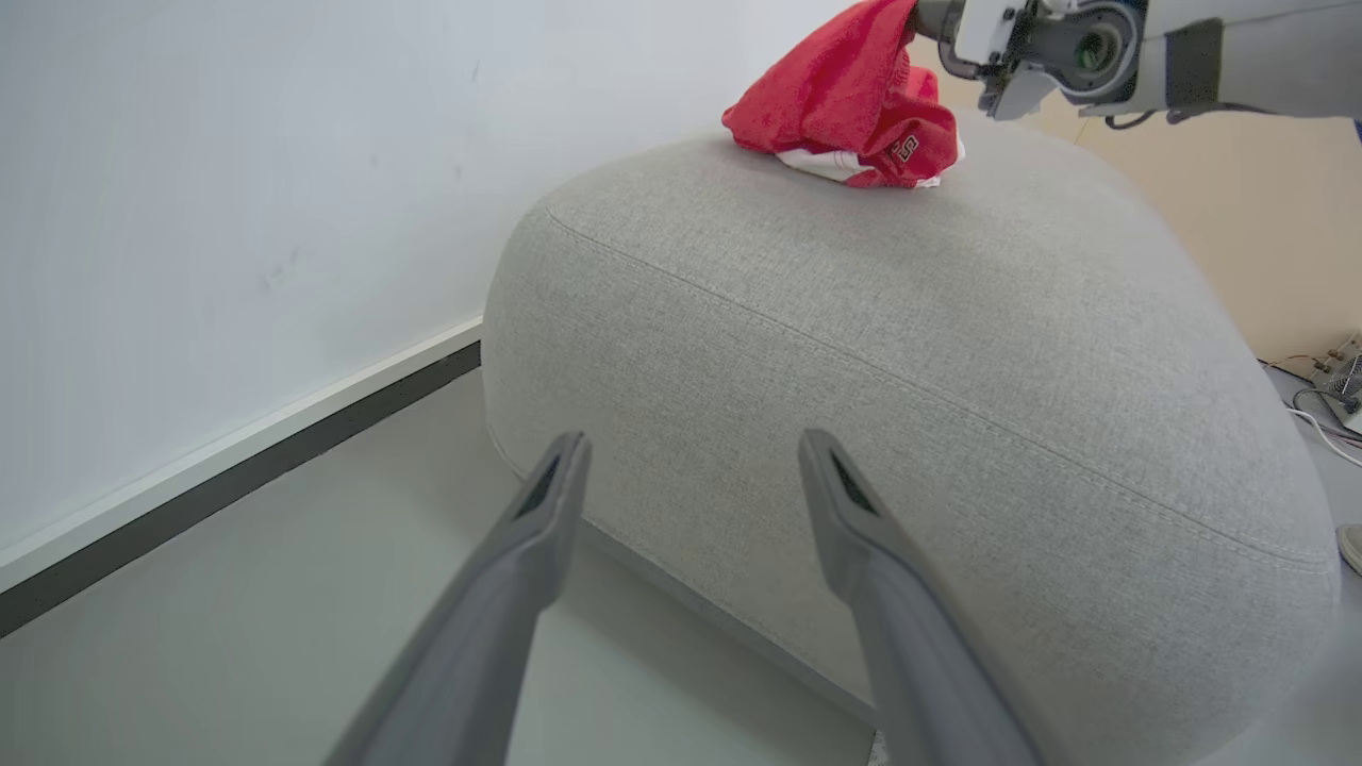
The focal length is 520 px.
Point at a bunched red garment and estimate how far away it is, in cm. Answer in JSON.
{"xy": [851, 106], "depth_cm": 33.5}
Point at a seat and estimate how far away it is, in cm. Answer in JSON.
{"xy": [909, 383], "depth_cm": 27.4}
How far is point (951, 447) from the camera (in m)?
0.264
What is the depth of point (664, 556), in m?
0.391
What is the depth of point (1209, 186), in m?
1.016
